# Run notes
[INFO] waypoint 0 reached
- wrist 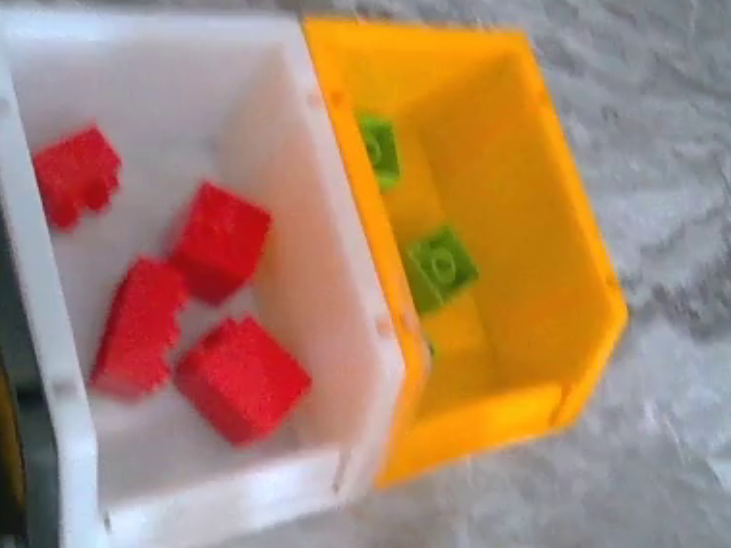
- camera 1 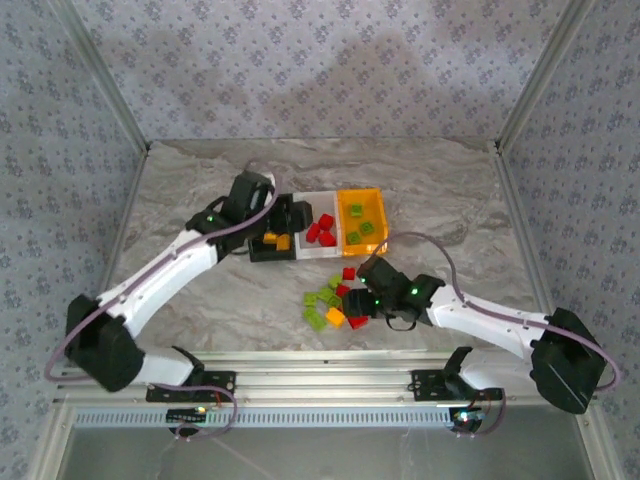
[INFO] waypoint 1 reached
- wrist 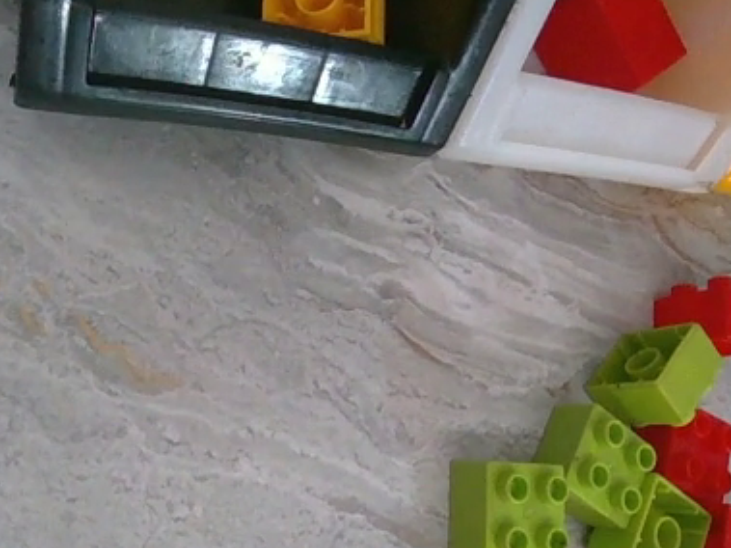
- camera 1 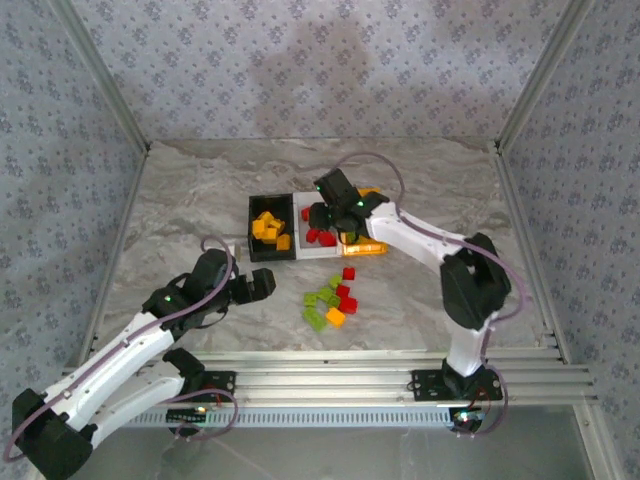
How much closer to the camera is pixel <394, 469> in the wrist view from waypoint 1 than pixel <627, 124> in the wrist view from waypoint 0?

11.1 inches

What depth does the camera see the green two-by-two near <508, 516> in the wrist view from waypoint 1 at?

9.1 inches

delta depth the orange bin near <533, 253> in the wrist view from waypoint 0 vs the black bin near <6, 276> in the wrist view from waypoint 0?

6.1 inches

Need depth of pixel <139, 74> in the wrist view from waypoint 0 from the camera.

10.9 inches

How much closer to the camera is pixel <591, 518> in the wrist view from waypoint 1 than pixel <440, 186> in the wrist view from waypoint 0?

5.8 inches

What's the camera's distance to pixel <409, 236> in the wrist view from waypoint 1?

10.1 inches

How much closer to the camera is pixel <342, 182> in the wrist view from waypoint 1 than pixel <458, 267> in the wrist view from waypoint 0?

5.0 inches

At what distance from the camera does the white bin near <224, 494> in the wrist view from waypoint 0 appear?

10.0 inches

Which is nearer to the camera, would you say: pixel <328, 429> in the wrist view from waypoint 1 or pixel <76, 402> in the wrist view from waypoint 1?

pixel <76, 402> in the wrist view from waypoint 1

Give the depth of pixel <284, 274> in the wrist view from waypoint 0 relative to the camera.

12.1 inches

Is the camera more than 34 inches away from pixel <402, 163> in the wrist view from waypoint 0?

no

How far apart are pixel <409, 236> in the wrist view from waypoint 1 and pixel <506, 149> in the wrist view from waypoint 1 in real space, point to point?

1.6 inches

